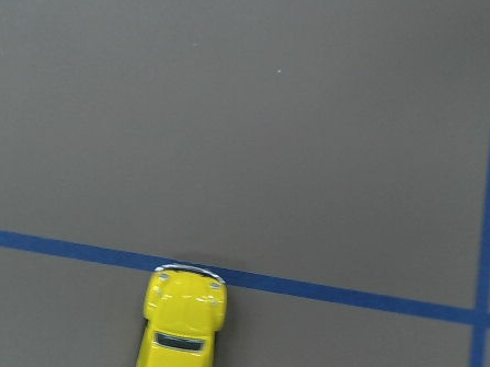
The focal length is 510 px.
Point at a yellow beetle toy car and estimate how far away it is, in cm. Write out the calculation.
Location: (185, 296)
Edge pixels: (140, 350), (213, 362)
Apparent size = sqrt((213 - 140)**2 + (362 - 350)**2) = 74 px
True size ~ 4.4 cm
Depth = focal length * true size / apparent size = 510 * 4.4 / 74 = 30.3 cm
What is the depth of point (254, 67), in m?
0.342
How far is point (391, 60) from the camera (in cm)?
34.9
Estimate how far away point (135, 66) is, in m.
0.337
